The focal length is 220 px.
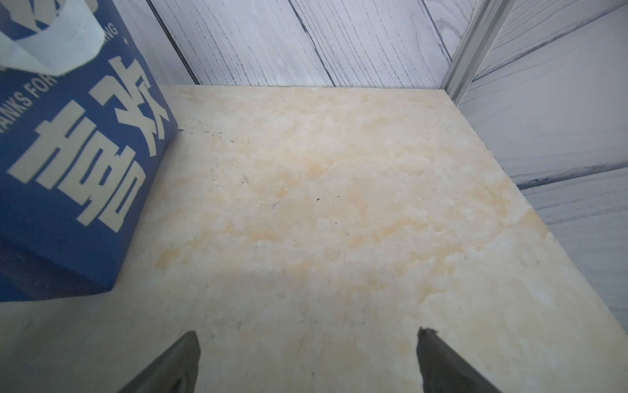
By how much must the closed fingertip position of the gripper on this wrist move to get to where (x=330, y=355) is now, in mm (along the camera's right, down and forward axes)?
(13, 38, 48)

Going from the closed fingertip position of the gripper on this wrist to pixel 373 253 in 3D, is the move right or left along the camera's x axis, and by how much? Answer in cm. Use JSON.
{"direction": "right", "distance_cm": 5.4}

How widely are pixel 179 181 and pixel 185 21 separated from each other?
0.772 ft

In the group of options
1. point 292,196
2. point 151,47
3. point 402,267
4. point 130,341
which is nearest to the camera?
point 130,341

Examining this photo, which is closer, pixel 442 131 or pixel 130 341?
pixel 130 341

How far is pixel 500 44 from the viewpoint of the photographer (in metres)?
0.308

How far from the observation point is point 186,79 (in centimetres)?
34.9

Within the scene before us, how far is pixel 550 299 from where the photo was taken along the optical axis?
0.173 metres

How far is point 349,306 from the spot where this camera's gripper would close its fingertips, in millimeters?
74

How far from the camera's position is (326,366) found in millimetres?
140

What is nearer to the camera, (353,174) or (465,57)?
(353,174)

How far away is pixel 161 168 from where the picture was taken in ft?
0.758

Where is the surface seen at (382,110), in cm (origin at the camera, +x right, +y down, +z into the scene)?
(10.5, -13.3, 32.0)

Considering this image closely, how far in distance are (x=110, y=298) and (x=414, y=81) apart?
480 mm

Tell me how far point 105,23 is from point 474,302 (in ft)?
1.122

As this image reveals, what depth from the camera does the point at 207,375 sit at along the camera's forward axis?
0.135 m

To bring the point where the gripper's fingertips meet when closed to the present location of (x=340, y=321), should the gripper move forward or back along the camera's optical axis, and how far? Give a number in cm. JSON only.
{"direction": "forward", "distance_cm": 6.1}

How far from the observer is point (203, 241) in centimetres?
18.6

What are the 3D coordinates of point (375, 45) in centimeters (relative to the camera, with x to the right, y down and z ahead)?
(10.2, -23.8, 34.4)

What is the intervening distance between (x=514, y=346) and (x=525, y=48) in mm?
342

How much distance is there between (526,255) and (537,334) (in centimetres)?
6.5

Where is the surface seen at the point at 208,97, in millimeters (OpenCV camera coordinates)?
(-148, -151, 320)

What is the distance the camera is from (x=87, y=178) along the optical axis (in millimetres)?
143

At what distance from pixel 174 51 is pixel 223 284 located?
341 millimetres

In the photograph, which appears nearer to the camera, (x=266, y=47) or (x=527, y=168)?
(x=527, y=168)

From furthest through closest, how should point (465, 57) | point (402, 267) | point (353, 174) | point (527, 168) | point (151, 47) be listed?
1. point (465, 57)
2. point (151, 47)
3. point (527, 168)
4. point (353, 174)
5. point (402, 267)

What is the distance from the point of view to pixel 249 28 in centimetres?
31.6
